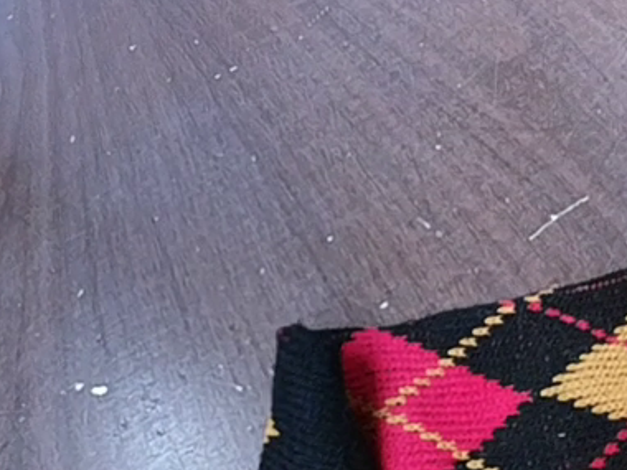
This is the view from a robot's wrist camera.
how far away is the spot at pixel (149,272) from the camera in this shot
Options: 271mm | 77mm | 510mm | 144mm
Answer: 144mm
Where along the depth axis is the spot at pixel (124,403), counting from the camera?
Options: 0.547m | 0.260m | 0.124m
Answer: 0.124m
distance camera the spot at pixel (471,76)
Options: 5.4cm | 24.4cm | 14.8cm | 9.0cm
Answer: 14.8cm
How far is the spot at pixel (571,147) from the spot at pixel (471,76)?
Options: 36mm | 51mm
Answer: 36mm
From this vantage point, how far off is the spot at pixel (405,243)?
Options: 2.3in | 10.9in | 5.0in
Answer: 5.0in
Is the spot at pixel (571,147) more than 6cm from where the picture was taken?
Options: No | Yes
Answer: Yes
